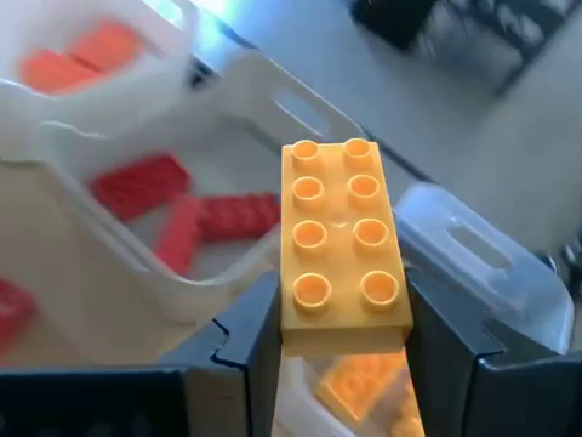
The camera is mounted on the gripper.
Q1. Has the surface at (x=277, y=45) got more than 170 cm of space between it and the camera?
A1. yes

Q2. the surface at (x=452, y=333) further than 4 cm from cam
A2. yes

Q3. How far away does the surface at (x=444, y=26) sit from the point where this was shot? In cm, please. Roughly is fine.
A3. 261 cm

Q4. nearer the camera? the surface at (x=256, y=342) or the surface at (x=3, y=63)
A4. the surface at (x=256, y=342)

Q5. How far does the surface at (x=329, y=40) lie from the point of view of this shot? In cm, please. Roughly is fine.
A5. 238 cm

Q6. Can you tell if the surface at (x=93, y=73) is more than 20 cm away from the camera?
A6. yes

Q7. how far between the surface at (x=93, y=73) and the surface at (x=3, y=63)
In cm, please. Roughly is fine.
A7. 8 cm

